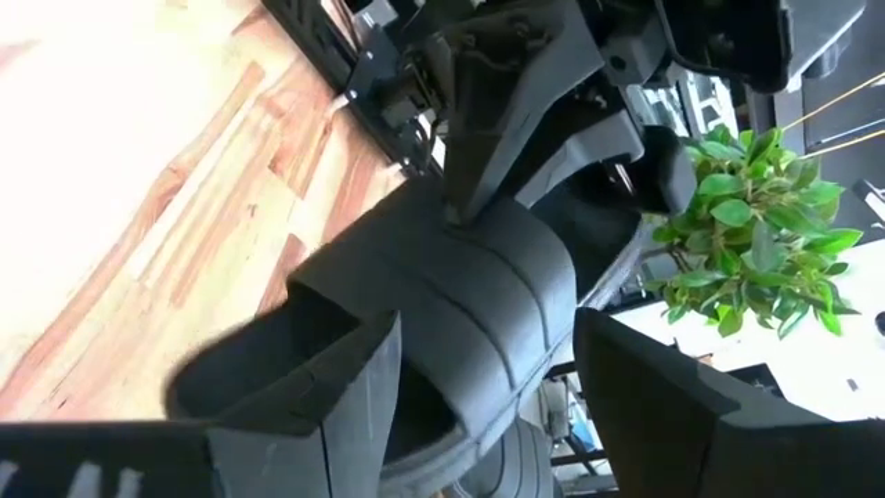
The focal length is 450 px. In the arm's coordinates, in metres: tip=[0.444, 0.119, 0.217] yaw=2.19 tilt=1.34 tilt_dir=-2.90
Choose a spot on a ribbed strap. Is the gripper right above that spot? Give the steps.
Ribbed strap: pixel (484, 296)
Spot straight below the gripper: (48, 478)
Error right in the image ≈ 0.022 m
Error up in the image ≈ 0.030 m
Image right, in the arm's axes = (cos(yaw), sin(yaw)) = (cos(2.19), sin(2.19)) = (-0.580, 0.814)
Image up, in the arm's axes = (-sin(yaw), cos(yaw)) = (-0.814, -0.580)
Move = error right · image right + error up · image up = 0.022 · (-0.580, 0.814) + 0.030 · (-0.814, -0.580) = (-0.037, 0.001) m
Target = tip + move = (0.444, 0.119) + (-0.037, 0.001) = (0.407, 0.120) m
Distance to move = √((-0.037)² + 0.001²) = 0.037 m
Lined up (within 0.02 m)? 0.037 ≥ 0.02, so no
